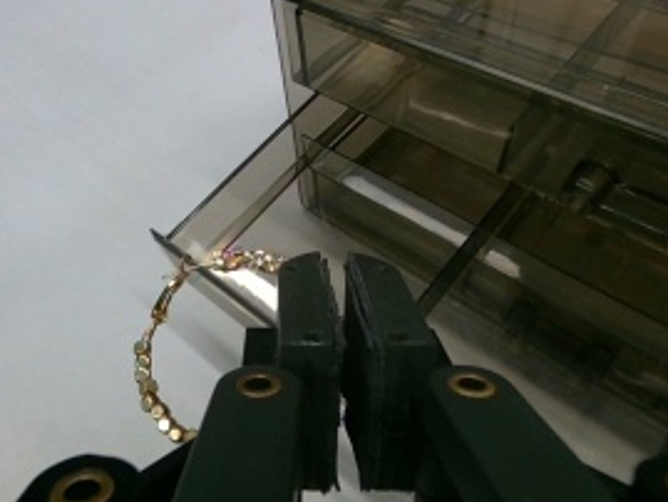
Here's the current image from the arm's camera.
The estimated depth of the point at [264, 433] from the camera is 0.059 m.
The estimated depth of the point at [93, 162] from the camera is 0.280 m.
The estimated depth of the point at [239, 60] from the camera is 0.320 m.
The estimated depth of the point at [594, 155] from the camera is 0.133 m.
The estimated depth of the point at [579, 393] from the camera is 0.193 m.
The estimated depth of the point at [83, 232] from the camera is 0.252 m.
